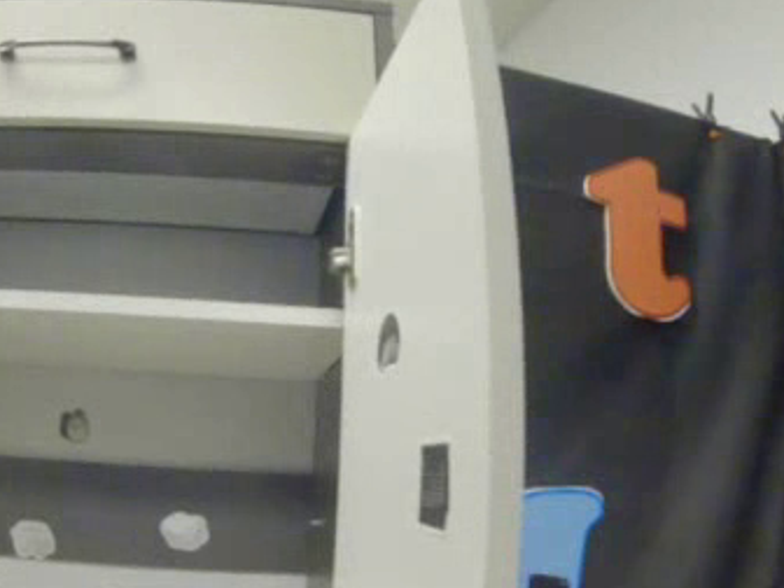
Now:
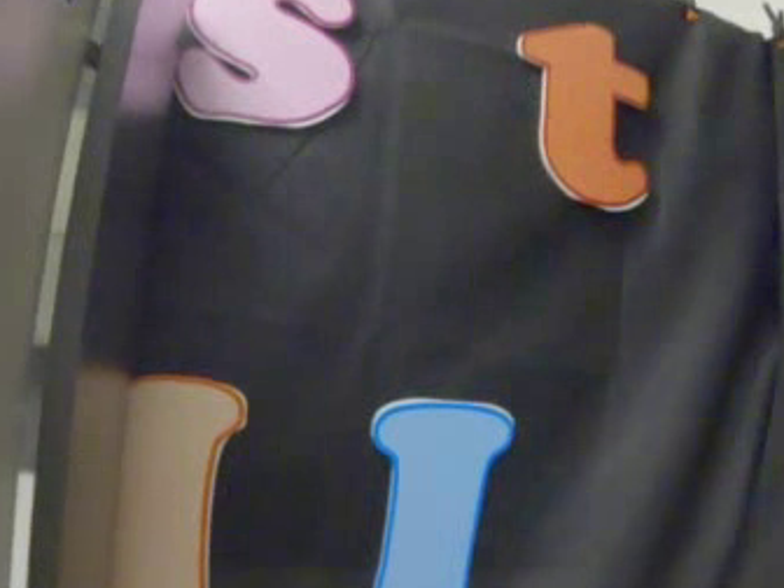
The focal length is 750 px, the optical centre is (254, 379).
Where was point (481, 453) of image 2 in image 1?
[580, 526]
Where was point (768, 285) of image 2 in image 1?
out of view
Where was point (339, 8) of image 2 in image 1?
hidden
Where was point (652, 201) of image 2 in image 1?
[694, 308]
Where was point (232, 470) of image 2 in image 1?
hidden
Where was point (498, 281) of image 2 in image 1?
[584, 388]
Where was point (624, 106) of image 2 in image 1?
[668, 228]
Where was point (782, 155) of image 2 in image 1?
out of view
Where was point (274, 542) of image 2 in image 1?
out of view
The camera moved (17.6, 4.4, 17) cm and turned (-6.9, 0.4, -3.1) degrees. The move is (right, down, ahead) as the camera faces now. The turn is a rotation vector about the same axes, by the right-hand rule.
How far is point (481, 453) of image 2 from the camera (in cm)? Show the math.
In image 1: (580, 526)
Lens distortion: too large to triangulate
Depth by eye ~ 76.0 cm
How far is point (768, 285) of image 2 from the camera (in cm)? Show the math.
In image 1: out of view, so can't triangulate
Depth by eye ~ 83.5 cm
